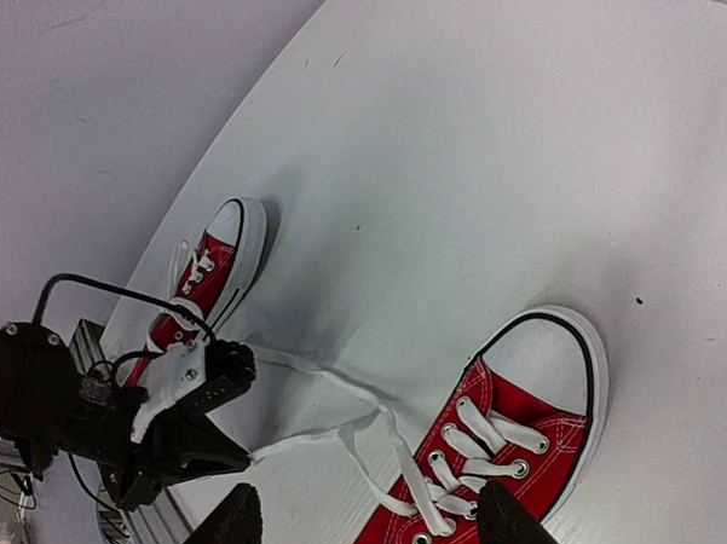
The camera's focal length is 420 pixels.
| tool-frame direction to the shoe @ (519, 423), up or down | down |
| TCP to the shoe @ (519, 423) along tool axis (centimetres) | 8.7 |
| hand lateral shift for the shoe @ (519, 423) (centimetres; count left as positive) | -7.6 |
